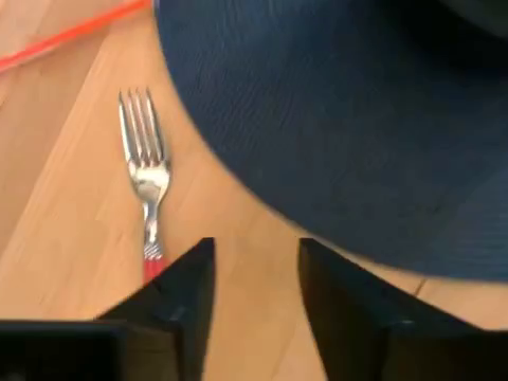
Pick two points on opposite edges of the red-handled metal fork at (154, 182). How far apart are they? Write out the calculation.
True span ≈ 2.3 cm
Endpoints: (133, 186), (169, 180)
Apparent span = sqrt((169 - 133)^2 + (186 - 180)^2) = 36 px
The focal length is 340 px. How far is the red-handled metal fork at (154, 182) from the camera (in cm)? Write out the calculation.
Depth = focal length * true span / apparent span = 340 * 2.3 / 36 = 21.7 cm
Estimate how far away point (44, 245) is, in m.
0.212
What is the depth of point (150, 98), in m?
0.216
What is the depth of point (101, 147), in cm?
21.6
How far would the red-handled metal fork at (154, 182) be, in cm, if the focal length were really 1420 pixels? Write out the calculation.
Depth = focal length * true span / apparent span = 1420 * 2.3 / 36 = 90.7 cm
